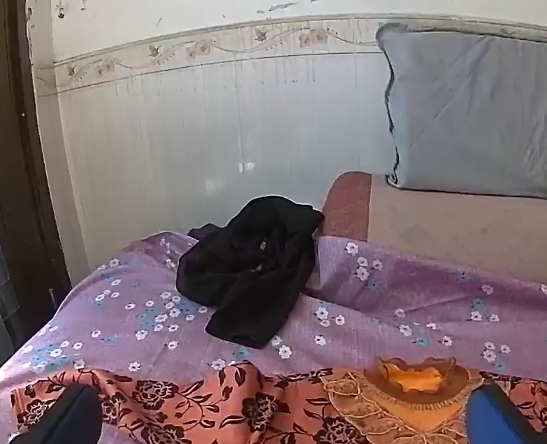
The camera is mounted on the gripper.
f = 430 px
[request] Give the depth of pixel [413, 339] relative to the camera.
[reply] 68.2 centimeters.
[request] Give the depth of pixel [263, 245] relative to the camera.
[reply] 92.4 centimeters.
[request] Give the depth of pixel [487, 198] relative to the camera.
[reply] 82.8 centimeters.
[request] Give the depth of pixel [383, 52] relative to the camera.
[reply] 89.6 centimeters.
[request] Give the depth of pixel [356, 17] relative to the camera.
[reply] 93.3 centimeters.
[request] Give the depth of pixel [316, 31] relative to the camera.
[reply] 96.8 centimeters.
